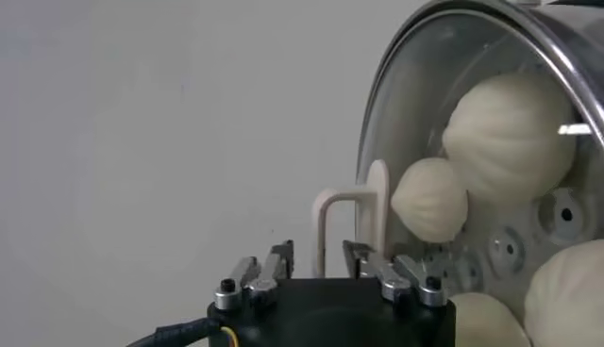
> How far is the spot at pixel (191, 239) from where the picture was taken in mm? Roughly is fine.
~497 millimeters.
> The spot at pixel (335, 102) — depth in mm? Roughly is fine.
~479 millimeters.
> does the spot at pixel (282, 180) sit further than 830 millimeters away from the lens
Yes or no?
No.
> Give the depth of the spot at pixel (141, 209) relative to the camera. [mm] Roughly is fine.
~487 millimeters.
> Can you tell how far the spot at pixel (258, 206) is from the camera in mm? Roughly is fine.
~495 millimeters.
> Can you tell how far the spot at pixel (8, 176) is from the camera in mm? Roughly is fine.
~472 millimeters.
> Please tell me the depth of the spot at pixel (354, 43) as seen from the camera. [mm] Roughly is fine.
~468 millimeters.
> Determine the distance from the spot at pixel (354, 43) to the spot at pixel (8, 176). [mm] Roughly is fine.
~566 millimeters.
